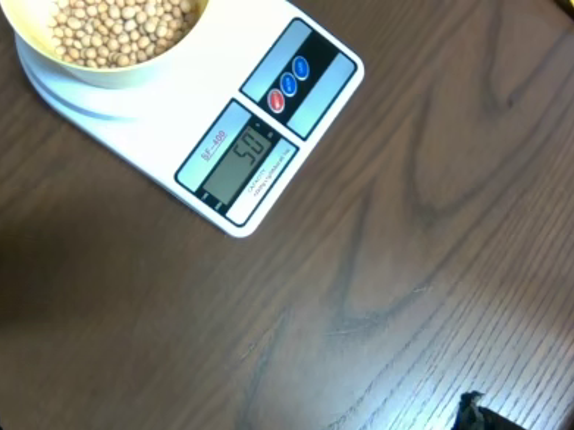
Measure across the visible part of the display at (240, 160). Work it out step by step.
Real span ≈ 5.2 cm
Opposite edges: (215, 197), (260, 134)
Span in pixels = √((260 − 215)² + (197 − 134)²) = 77 px
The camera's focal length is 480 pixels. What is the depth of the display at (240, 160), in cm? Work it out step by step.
Distance = focal length × real span / span in pixels = 480 × 5.2 / 77 = 32.4 cm
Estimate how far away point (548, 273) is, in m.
0.33
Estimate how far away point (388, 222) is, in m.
0.33
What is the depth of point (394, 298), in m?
0.32
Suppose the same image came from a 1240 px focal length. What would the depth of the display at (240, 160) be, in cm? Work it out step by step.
Distance = focal length × real span / span in pixels = 1240 × 5.2 / 77 = 83.7 cm
